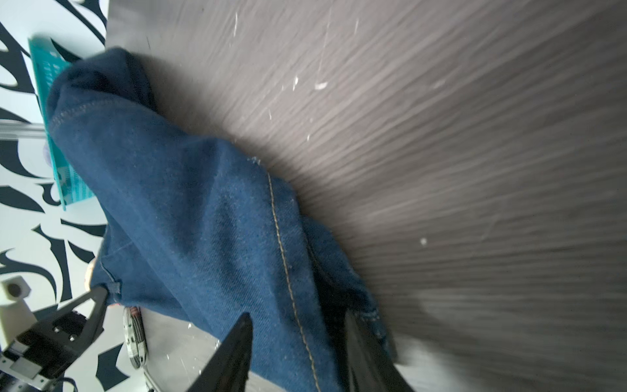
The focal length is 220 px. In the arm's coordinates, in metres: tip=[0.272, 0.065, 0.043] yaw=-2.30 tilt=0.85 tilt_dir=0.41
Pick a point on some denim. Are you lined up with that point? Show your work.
Denim: at (212, 249)
Spot straight below the gripper: (319, 308)
Gap right in the picture ≈ -0.061 m
Gap up in the picture ≈ 0.017 m
Picture right, in the arm's axes = (cos(yaw), sin(yaw)) = (cos(-2.30), sin(-2.30)) = (-0.666, -0.746)
Picture up, in the arm's axes = (-sin(yaw), cos(yaw)) = (0.746, -0.666)
Move = gap right × picture right + gap up × picture up = -0.061 × (-0.666, -0.746) + 0.017 × (0.746, -0.666) = (0.053, 0.034) m
New position = tip + move = (0.272, 0.065) + (0.053, 0.034) = (0.325, 0.099) m
Distance to move = √(0.053² + 0.034²) = 0.063 m
Lined up (within 0.02 m)? 0.063 ≥ 0.02, so no
